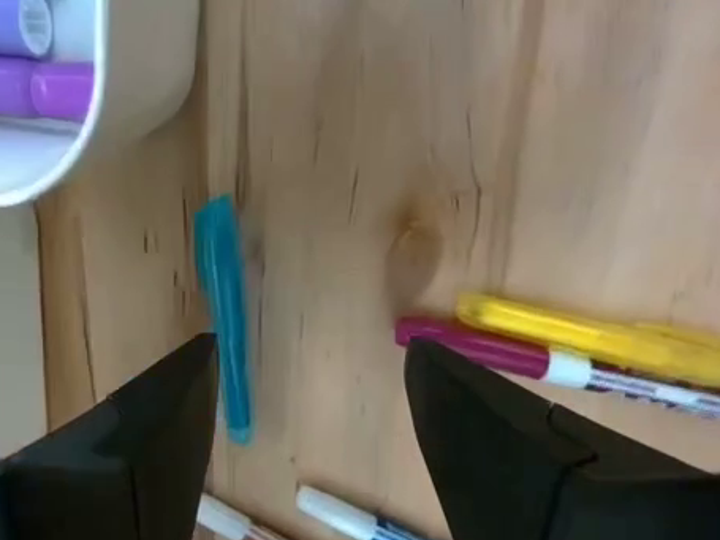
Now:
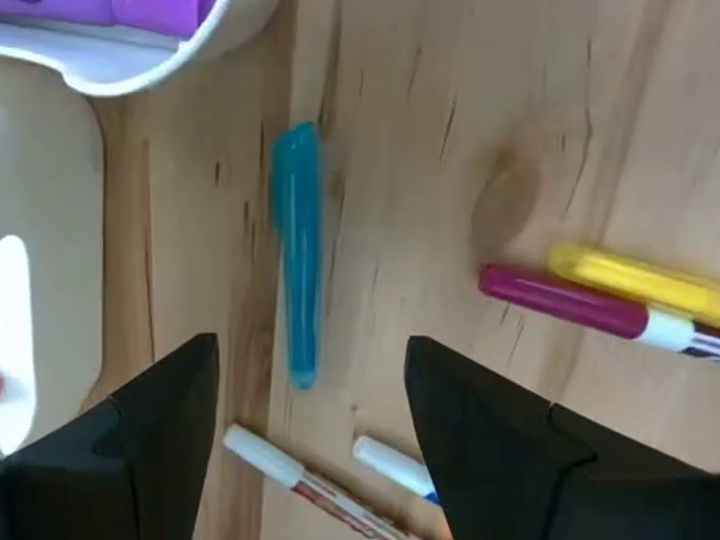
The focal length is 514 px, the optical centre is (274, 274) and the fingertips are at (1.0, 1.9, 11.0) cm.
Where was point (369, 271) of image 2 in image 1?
[294, 326]
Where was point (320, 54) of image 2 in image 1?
[231, 130]
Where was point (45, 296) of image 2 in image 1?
out of view
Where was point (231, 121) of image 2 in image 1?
[155, 194]
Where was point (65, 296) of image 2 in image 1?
out of view
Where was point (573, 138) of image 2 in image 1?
[465, 199]
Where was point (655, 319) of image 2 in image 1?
[556, 359]
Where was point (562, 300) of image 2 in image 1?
[472, 346]
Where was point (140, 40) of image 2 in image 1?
[65, 128]
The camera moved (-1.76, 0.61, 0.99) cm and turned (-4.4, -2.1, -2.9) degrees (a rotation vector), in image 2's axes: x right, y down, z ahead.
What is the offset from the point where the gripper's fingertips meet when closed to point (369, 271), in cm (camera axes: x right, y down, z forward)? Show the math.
In image 1: (294, 326)
Lens distortion: small
Without the rotation = (294, 326) rotated by (4.4, 2.1, 2.9) degrees = (311, 288)
Shift in x = 311 − 369 = -58 px
Pixels from centre = 311 − 274 = 37 px
Depth = (focal length × move right − pixels from centre × move ahead) / shift = (514 × (-1.76) − 37 × 0.99) / (-58) = (-904.64 − 36.63) / (-58) = -941.27 / (-58) = 16.2 cm
Right of the camera = (x − centre x) × depth / focal length = (369 − 274) × 16.2 / 514 = 3.0 cm
Down from the camera = (y − centre y) × depth / focal length = (271 − 274) × 16.2 / 514 = -0.1 cm
Offset = (right, down, depth) − fingertips = (3.0, -0.1, 16.2) − (1.0, 1.9, 11.0) = (2.0, -2.0, 5.2) cm
Between the fingers? no
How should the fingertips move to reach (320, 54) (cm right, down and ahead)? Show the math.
In image 1: (231, 130)
Lens distortion: small
Without the rotation = (231, 130) rotated by (4.4, 2.1, 2.9) degrees = (258, 85)
Shift in x = 258 − 320 = -62 px
Pixels from centre = 258 − 274 = -16 px
Depth = (focal length × move right − pixels from centre × move ahead) / shift = (514 × (-1.76) − (-16) × 0.99) / (-62) = (-904.64 − (-15.84)) / (-62) = -888.8 / (-62) = 14.3 cm
Right of the camera = (x − centre x) × depth / focal length = (320 − 274) × 14.3 / 514 = 1.3 cm
Down from the camera = (y − centre y) × depth / focal length = (54 − 274) × 14.3 / 514 = -6.1 cm
Offset = (right, down, depth) − fingertips = (1.3, -6.1, 14.3) − (1.0, 1.9, 11.0) = (0.3, -8.0, 3.3) cm
Between the fingers? no
